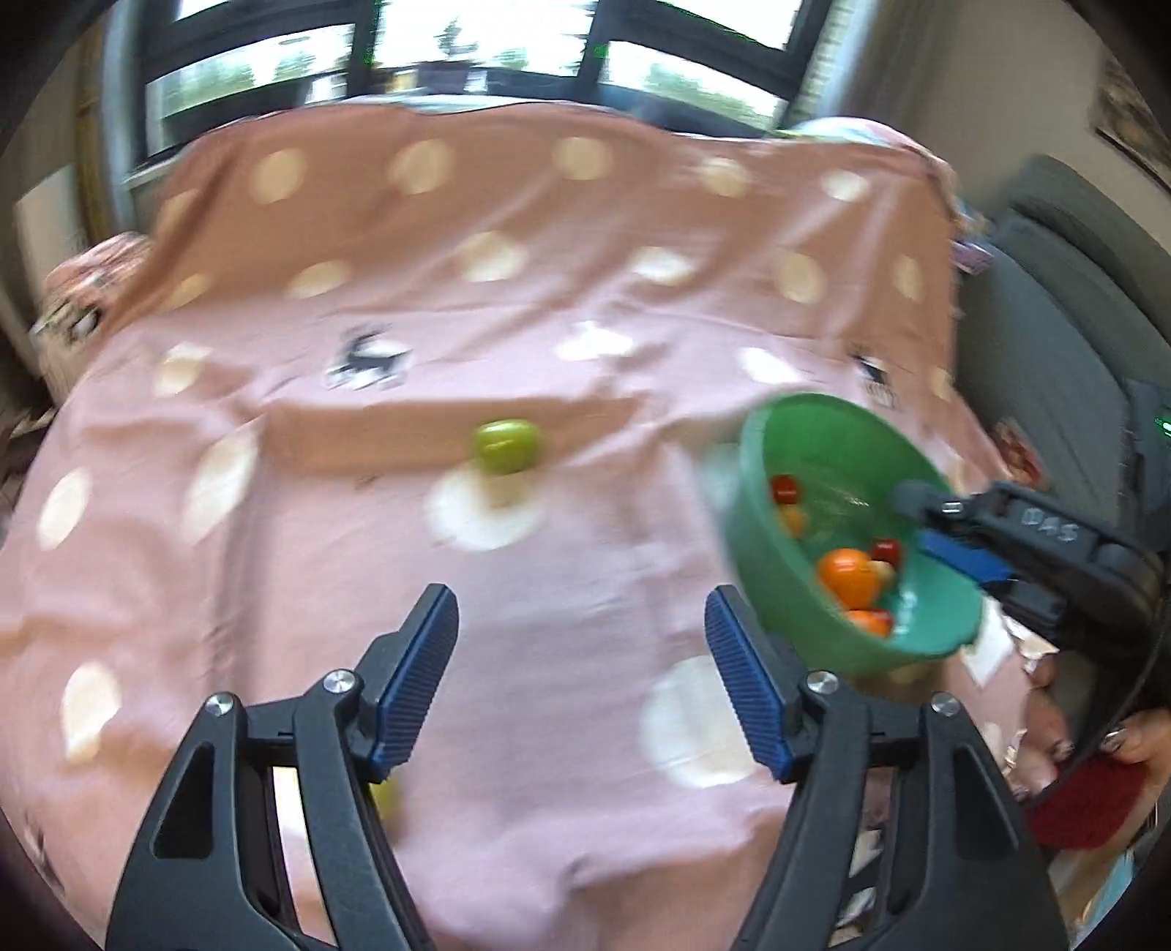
Prompt: Which one is more distant from the lens: the orange at [847, 576] or the pink dotted cloth at [587, 309]?
Response: The pink dotted cloth

Prompt: Ignore everything else; how wide is the green fruit at [506, 448] in cm?
Response: ~4 cm

Prompt: Let me know the depth of the green bowl at [762, 528]. Give it in cm.
Response: ~21 cm

